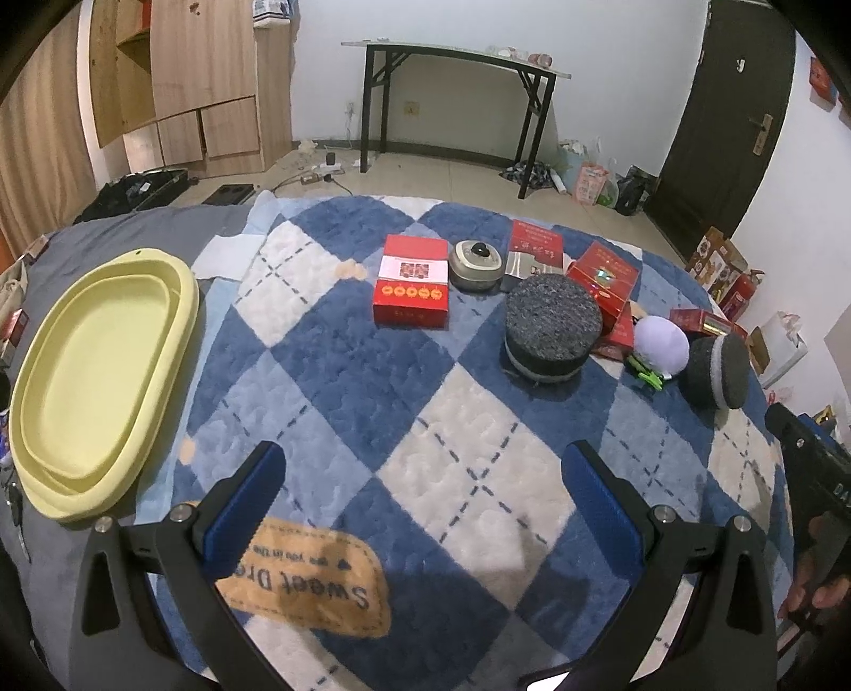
Would nudging the camera leftward bring the pale purple ball closer to the middle of the view?
a) no
b) yes
a
Before grasping, the arm should get the pale purple ball into the image centre. Should the camera yaw right or left?
a) left
b) right
b
